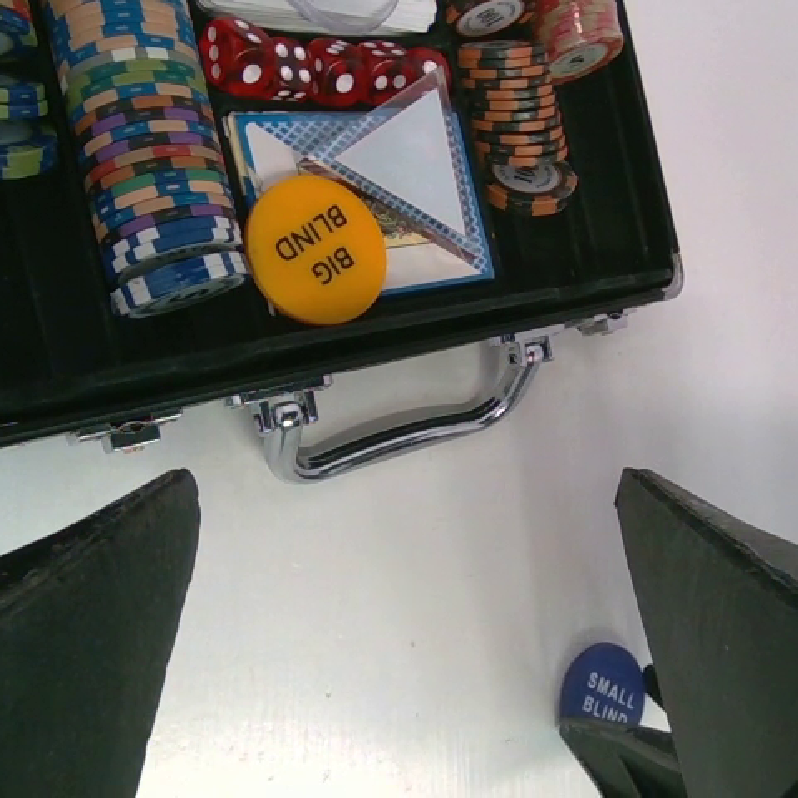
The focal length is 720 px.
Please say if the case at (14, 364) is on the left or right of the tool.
left
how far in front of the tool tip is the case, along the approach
5.4 centimeters
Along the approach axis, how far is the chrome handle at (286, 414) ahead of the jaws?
5.8 centimeters
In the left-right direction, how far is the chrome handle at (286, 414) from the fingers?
3.9 centimeters left
